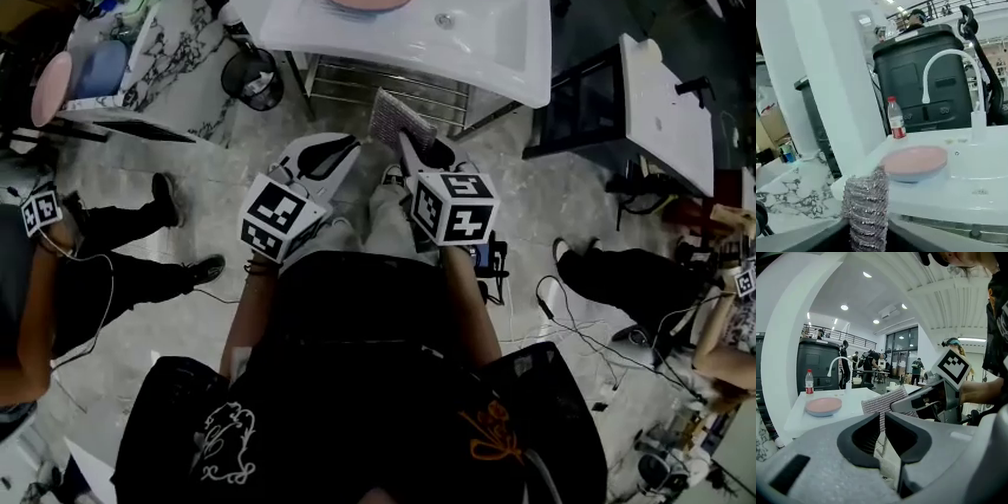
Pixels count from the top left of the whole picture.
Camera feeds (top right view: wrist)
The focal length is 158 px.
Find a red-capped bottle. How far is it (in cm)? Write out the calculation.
Position in the image: (895, 118)
Opposite edges: (890, 96), (900, 138)
Span in pixels = sqrt((900 - 890)^2 + (138 - 96)^2) = 43 px
True span: about 20.0 cm
Depth = focal length * true span / span in pixels = 158 * 20.0 / 43 = 73.5 cm
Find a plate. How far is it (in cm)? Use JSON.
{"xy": [915, 161], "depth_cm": 61.2}
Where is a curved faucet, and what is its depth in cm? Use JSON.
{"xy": [980, 119], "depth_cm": 52.5}
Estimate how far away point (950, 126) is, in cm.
91.0
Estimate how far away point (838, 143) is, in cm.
83.2
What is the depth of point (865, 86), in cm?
78.8
